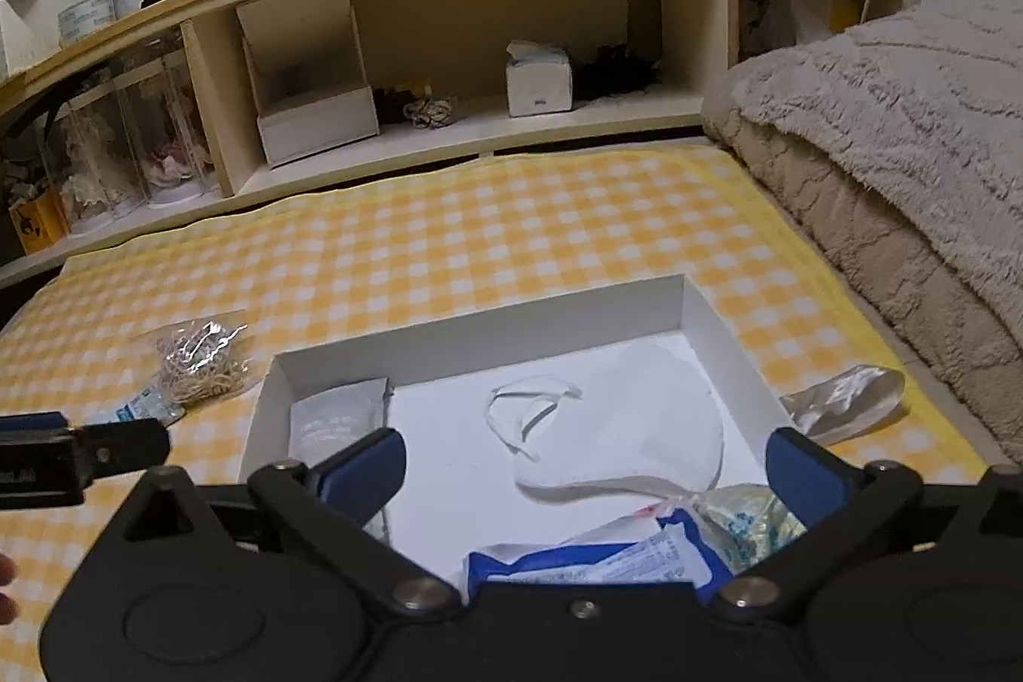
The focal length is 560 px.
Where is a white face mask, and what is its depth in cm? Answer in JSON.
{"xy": [643, 428], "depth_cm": 35.4}
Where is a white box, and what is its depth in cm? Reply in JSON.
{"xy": [458, 502], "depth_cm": 31.4}
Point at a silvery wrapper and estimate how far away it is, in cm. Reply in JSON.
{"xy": [855, 401], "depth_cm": 34.4}
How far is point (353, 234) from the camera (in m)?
0.565
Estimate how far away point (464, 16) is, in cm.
79.7
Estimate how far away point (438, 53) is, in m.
0.817
